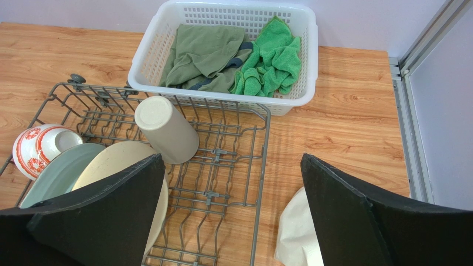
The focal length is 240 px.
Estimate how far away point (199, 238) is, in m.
0.410
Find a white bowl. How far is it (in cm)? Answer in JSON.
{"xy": [48, 139], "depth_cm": 39.9}
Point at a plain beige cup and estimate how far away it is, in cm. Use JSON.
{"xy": [171, 135], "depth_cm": 37.6}
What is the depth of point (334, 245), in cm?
10.0
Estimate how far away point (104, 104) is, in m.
0.539
